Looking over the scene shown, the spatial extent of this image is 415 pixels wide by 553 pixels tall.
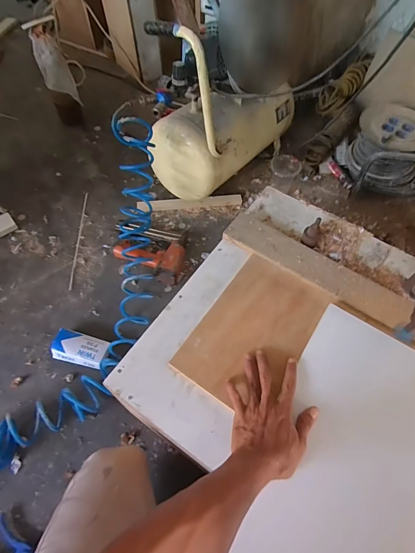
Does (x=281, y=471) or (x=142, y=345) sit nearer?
(x=281, y=471)

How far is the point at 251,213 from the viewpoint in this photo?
0.752 m

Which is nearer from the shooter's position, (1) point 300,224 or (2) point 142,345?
(2) point 142,345

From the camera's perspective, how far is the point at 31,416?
731 millimetres

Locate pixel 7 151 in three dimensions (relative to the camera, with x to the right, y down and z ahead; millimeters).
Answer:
(-665, -413, 1120)

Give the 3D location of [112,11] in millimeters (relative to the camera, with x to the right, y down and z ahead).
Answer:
(-335, -937, 1193)

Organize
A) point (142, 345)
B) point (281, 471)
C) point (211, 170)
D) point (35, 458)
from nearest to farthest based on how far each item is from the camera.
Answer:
1. point (281, 471)
2. point (142, 345)
3. point (35, 458)
4. point (211, 170)

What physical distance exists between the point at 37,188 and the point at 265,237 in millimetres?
771

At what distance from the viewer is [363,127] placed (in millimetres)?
987

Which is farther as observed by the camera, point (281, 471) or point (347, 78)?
point (347, 78)

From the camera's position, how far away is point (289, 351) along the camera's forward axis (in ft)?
1.884

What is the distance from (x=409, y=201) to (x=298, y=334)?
69.8 centimetres

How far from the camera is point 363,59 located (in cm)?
115.2

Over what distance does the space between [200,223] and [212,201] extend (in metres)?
0.090

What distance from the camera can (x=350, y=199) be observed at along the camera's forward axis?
1.055 m

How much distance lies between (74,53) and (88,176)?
0.628 meters

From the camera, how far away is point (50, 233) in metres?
0.973

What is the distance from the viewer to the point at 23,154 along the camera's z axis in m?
1.113

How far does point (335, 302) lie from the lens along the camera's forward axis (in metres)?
0.623

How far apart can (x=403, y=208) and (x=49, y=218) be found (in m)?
1.058

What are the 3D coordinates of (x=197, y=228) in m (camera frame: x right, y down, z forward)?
(-0.029, -0.145, 1.016)

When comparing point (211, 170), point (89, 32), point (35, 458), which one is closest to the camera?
point (35, 458)

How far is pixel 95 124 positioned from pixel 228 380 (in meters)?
1.036
